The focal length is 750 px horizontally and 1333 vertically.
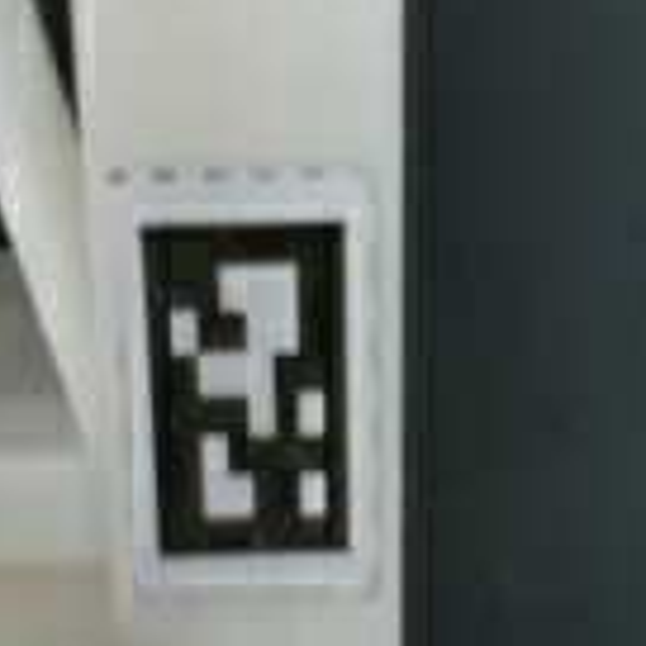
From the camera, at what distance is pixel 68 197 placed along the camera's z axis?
8.7 cm

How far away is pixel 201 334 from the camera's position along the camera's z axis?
0.076 meters

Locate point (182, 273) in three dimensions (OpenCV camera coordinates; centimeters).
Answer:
(-1.4, -0.3, 7.5)

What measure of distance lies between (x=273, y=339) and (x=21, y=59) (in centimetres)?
3.5

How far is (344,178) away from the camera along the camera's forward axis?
0.073 metres

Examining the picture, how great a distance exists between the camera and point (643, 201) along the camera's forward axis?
0.168 m

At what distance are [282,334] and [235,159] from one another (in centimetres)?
1.1

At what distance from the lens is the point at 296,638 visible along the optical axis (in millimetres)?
81

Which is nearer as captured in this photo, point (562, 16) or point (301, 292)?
point (301, 292)

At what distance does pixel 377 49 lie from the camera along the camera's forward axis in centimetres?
7.1

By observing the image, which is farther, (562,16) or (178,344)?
(562,16)

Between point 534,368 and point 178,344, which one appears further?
point 534,368

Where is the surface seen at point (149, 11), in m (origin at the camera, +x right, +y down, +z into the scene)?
(-0.016, -0.016, 0.072)

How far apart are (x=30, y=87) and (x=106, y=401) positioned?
0.92 inches

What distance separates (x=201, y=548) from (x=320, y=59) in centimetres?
3.1

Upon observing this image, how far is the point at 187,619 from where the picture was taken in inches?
3.20

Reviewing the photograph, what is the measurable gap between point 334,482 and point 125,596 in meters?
0.024

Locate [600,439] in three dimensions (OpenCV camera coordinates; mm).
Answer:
(67, 16, 178)

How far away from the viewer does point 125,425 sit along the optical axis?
0.256 ft

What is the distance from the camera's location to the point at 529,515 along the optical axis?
183 millimetres
